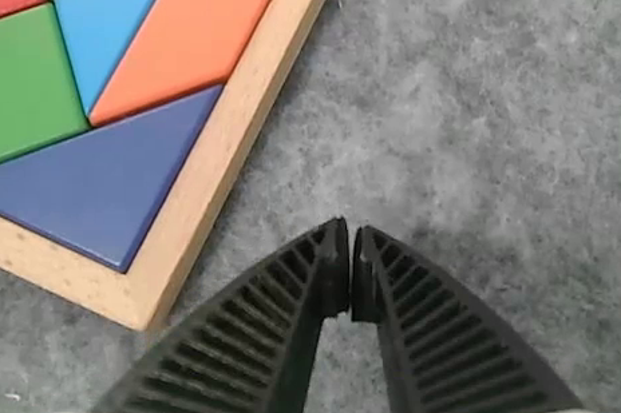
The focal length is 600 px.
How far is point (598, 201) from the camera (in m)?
0.145
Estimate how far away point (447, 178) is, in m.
0.147
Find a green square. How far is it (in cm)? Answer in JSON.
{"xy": [15, 87], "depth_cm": 14.3}
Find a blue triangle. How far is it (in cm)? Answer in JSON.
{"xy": [93, 190], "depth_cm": 13.7}
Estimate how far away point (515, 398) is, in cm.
8.2
